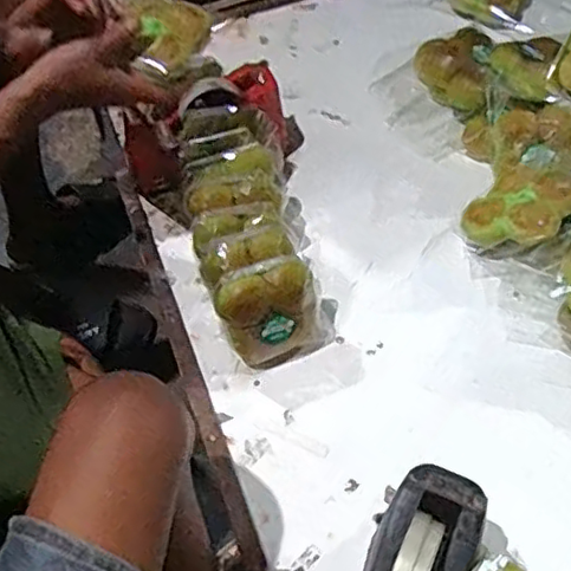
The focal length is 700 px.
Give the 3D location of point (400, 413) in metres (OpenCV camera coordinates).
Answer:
(0.115, 0.128, 0.703)

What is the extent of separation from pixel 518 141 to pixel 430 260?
0.568ft

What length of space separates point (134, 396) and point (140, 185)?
476mm

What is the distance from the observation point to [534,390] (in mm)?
703

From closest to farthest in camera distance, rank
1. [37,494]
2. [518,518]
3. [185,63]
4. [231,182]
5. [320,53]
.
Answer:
[37,494], [518,518], [185,63], [231,182], [320,53]

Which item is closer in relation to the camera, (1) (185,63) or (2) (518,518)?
(2) (518,518)

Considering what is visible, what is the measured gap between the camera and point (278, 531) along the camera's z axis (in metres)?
0.636

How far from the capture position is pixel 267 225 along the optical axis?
732 mm

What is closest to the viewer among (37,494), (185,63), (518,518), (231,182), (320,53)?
(37,494)

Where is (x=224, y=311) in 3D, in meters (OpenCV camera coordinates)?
(-0.061, 0.026, 0.699)

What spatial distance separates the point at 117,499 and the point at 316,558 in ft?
0.788

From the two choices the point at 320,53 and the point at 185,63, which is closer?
the point at 185,63

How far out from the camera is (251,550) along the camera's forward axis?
0.620 metres

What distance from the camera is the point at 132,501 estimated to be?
0.461 meters

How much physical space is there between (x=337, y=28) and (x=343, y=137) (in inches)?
8.43

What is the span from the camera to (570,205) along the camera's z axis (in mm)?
747

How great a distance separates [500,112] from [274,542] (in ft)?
1.832

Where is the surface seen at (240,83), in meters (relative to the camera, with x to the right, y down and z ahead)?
(-0.054, -0.240, 0.849)

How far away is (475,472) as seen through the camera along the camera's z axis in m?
0.660

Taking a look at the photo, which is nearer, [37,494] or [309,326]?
[37,494]

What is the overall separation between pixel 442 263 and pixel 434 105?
238 millimetres

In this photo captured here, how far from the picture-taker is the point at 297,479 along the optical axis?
2.192ft

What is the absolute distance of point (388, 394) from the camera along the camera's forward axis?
28.18 inches
